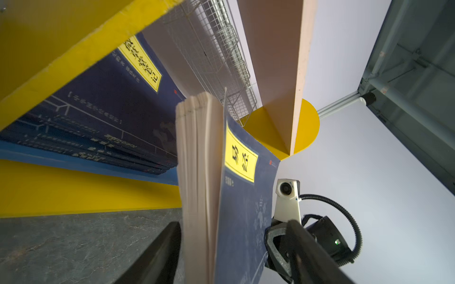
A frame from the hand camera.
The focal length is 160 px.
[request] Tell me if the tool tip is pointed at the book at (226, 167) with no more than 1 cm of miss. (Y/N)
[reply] N
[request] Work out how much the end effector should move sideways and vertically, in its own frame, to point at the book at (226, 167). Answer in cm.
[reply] left by 0.1, up by 2.2
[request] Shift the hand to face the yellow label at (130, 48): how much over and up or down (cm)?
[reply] left by 11.5, up by 9.3
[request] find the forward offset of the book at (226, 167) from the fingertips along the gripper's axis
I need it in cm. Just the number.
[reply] 3.0
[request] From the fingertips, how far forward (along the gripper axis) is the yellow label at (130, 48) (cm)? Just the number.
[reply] 15.2
